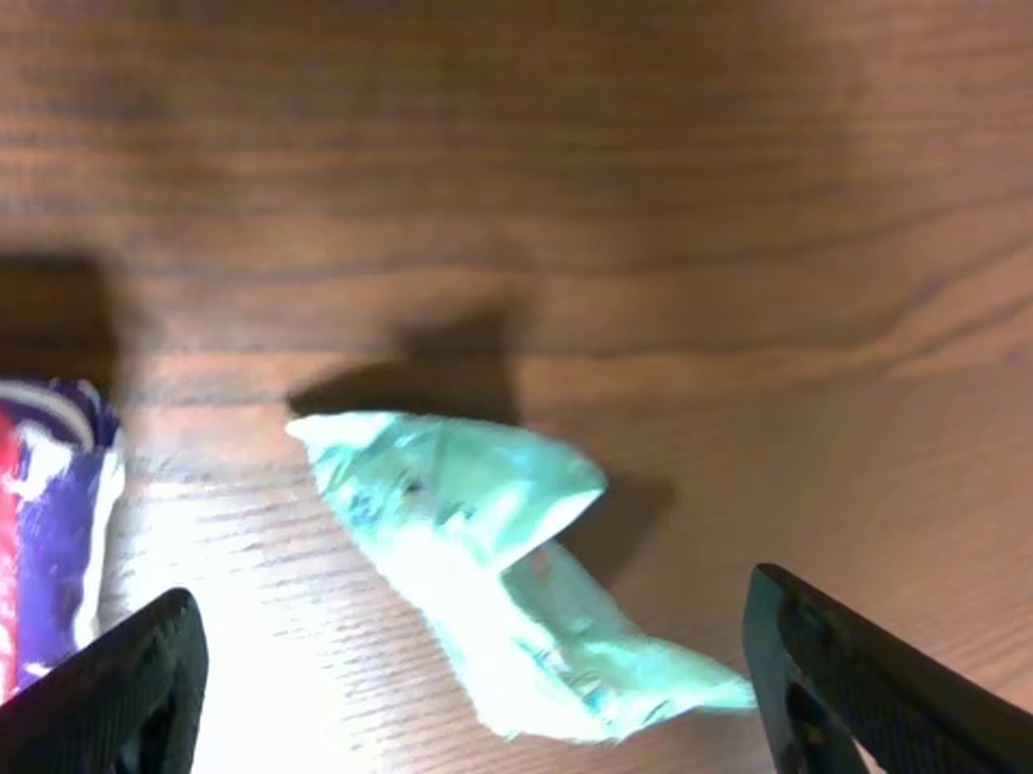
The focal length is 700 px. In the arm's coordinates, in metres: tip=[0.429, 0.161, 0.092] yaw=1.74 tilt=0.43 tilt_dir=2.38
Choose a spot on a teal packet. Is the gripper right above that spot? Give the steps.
Teal packet: pixel (455, 493)
Spot straight below the gripper: (339, 466)
Error right in the picture: about 0.022 m
Error up in the picture: about -0.001 m
Picture right, in the arm's axes = (cos(yaw), sin(yaw)) = (cos(1.74), sin(1.74)) = (-0.168, 0.986)
Picture up, in the arm's axes = (-sin(yaw), cos(yaw)) = (-0.986, -0.168)
Move = error right * picture right + error up * picture up = 0.022 * (-0.168, 0.986) + (-0.001) * (-0.986, -0.168) = (-0.003, 0.022) m
New position = tip + move = (0.429, 0.161) + (-0.003, 0.022) = (0.426, 0.183) m
Distance to move = sqrt((-0.003)^2 + 0.022^2) = 0.022 m
Lined up (within 0.02 m)? 0.022 >= 0.02, so no
